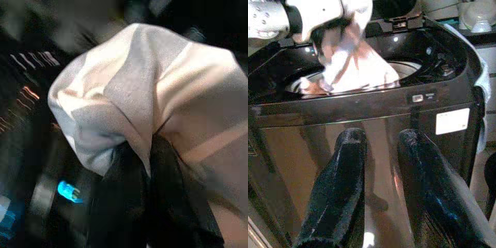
the spot at pixel (423, 118) range from camera: 40.1 centimeters
the spot at pixel (249, 89) z-depth: 48.3 centimeters
closest to lens, the garment located at (357, 68) or the spot at pixel (445, 83): The spot at pixel (445, 83)
further back: the spot at pixel (476, 204) or the spot at pixel (325, 129): The spot at pixel (325, 129)
depth reading for the spot at pixel (372, 107): 39.3 centimeters
